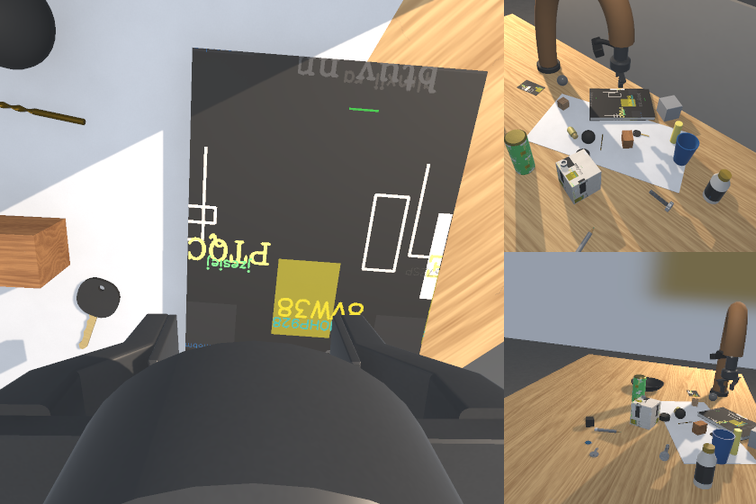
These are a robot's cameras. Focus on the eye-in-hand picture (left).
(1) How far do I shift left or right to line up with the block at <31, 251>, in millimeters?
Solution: 120 mm left.
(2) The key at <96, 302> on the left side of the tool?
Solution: Yes.
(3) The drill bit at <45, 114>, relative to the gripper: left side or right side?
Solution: Left.
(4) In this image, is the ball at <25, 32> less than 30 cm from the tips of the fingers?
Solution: Yes.
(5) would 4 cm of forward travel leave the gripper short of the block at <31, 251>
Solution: Yes.
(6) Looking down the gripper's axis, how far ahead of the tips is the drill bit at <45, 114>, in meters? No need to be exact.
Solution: About 0.13 m.
